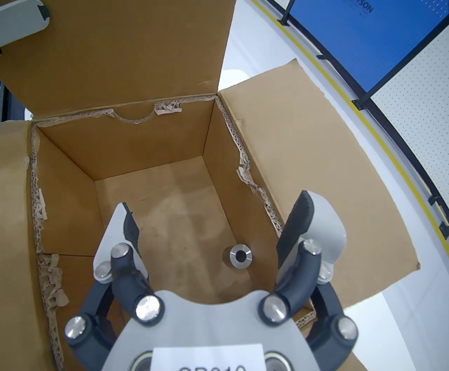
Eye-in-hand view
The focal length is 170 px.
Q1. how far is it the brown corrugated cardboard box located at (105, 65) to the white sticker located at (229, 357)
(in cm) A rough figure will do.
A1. Approximately 24cm

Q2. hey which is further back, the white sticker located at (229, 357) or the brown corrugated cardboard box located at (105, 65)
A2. The brown corrugated cardboard box

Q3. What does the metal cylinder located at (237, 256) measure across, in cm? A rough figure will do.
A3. Approximately 4cm

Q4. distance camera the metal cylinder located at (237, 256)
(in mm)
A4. Approximately 292mm

